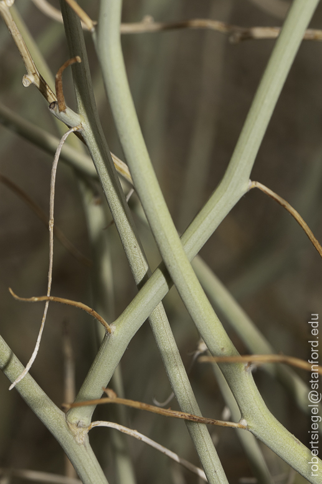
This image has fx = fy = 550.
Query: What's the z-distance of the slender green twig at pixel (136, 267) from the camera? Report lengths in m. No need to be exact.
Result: Around 0.07 m
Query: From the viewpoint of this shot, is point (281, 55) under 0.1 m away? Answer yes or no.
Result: Yes
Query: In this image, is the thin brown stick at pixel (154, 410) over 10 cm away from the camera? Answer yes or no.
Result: No
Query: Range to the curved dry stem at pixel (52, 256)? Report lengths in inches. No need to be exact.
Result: Around 3 in
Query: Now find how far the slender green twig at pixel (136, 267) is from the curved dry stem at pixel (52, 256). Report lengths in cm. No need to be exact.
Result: Around 1 cm
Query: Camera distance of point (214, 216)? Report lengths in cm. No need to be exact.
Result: Around 6 cm
